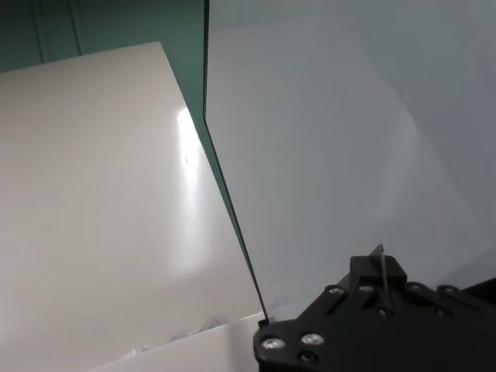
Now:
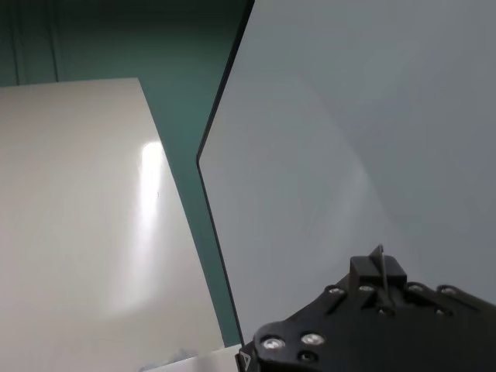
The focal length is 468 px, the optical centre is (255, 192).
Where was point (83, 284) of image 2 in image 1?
[113, 255]
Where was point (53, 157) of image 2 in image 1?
[78, 131]
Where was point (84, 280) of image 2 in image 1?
[113, 252]
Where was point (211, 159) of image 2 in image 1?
[212, 114]
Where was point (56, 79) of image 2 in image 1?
[79, 51]
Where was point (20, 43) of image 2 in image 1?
[41, 18]
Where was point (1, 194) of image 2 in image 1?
[30, 171]
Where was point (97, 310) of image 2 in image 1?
[128, 281]
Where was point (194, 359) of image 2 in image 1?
[225, 326]
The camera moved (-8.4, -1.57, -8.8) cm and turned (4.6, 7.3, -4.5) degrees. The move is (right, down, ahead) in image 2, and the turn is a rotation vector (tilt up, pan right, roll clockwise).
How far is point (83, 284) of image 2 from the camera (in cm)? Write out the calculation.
Match in image 1: (113, 255)
Lens distortion: small
Corrected for the turn = (113, 255) rotated by (-4.6, -7.3, 4.5) degrees = (36, 283)
Parallax in x = 36 − 83 = -47 px
Pixels from centre = 36 − 255 = -219 px
Depth = (focal length × move right − pixels from centre × move ahead) ÷ parallax = (468 × (-8.4) − (-219) × (-8.8)) ÷ (-47) = (-3931.2 − 1927.2) ÷ (-47) = -5858.4 ÷ (-47) = 124.6 cm
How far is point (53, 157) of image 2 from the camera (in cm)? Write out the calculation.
Match in image 1: (78, 131)
Lens distortion: small
Corrected for the turn = (78, 131) rotated by (-4.6, -7.3, 4.5) degrees = (12, 150)
Parallax in x = 12 − 53 = -41 px
Pixels from centre = 12 − 255 = -243 px
Depth = (focal length × move right − pixels from centre × move ahead) ÷ parallax = (468 × (-8.4) − (-243) × (-8.8)) ÷ (-41) = (-3931.2 − 2138.4) ÷ (-41) = -6069.6 ÷ (-41) = 148.0 cm
